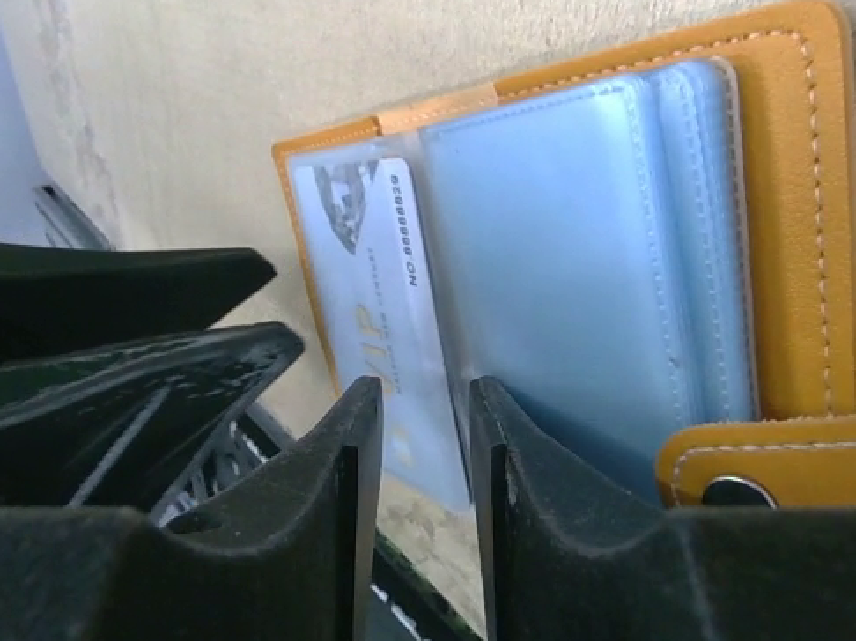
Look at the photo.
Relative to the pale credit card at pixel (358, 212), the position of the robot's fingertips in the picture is lower.
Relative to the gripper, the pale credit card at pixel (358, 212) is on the left.
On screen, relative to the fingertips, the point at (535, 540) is lower.
